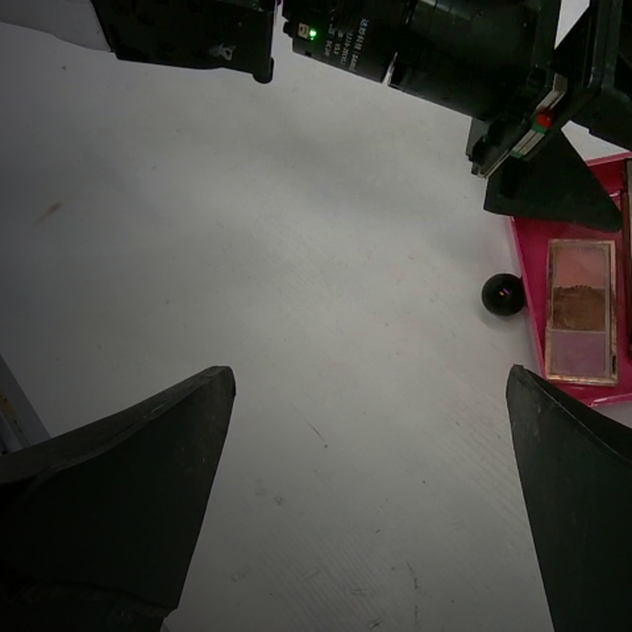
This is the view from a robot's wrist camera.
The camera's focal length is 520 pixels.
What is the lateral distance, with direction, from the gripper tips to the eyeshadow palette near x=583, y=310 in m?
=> right 0.135 meters
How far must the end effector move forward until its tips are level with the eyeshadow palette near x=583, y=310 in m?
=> roughly 0.146 meters
